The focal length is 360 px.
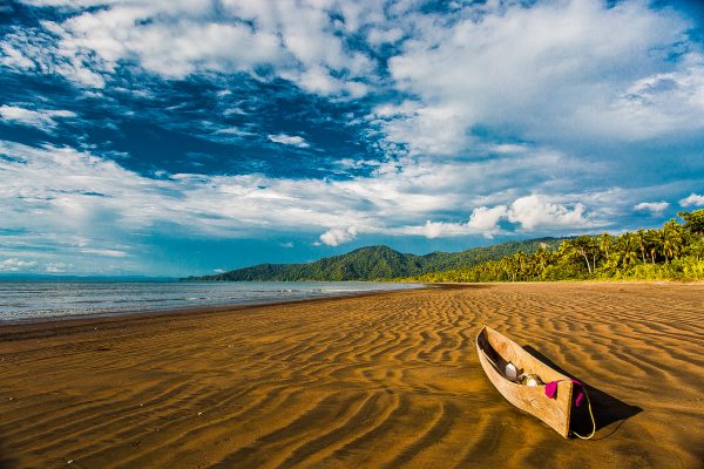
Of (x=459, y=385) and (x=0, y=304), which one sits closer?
(x=459, y=385)

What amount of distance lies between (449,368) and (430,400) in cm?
173

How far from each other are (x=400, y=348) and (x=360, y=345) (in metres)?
1.07

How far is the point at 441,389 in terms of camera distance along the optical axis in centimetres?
525

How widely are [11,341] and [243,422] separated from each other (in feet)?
35.5

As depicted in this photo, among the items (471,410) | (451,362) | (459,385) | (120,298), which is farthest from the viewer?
(120,298)

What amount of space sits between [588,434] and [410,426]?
71.8 inches

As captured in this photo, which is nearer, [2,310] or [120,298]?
[2,310]

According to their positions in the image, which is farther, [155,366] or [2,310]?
[2,310]

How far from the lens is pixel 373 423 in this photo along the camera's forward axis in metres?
4.12

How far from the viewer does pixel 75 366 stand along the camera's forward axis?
23.8 feet

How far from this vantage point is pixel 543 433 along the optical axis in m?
3.77

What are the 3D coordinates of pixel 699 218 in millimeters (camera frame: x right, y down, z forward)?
(52030, -2369, 54469)

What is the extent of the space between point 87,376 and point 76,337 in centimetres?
645

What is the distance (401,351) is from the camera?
26.2 feet

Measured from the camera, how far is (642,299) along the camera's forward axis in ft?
60.1

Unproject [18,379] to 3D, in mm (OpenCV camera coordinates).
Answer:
(-5779, 2508, 6305)

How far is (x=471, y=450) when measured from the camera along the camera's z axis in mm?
3453

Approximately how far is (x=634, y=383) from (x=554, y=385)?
2460mm

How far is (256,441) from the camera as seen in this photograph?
12.3 ft

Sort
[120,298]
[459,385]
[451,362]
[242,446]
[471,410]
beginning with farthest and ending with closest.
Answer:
1. [120,298]
2. [451,362]
3. [459,385]
4. [471,410]
5. [242,446]

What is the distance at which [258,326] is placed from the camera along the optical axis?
1287cm

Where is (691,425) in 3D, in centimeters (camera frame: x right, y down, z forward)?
(358, 201, 384)
